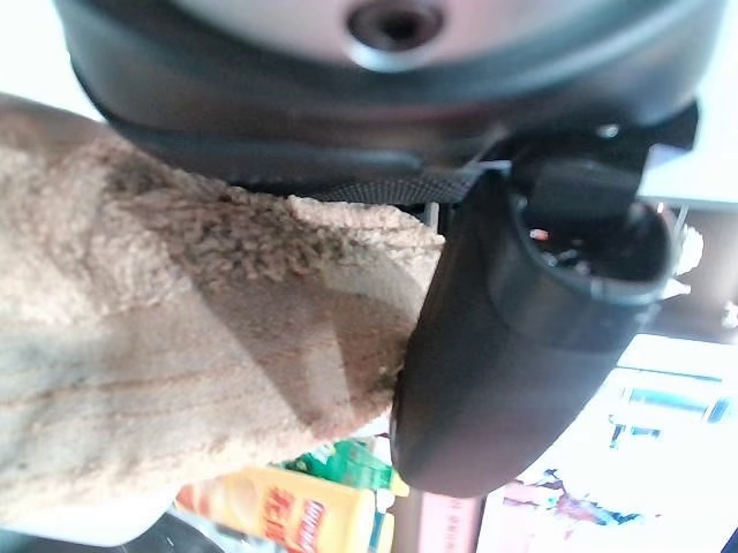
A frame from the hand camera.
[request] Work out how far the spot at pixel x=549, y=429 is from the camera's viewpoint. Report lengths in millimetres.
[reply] 67mm
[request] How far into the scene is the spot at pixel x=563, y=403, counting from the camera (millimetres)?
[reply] 62mm
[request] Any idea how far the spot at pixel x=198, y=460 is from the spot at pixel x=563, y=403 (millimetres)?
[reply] 80mm
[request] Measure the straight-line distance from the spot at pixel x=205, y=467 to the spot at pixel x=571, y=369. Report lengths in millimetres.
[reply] 81mm
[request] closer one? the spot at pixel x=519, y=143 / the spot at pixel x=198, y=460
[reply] The spot at pixel x=519, y=143
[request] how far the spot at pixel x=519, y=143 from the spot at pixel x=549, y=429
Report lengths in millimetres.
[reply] 52mm
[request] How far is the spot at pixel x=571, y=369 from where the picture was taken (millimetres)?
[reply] 57mm
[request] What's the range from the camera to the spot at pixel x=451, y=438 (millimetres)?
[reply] 75mm
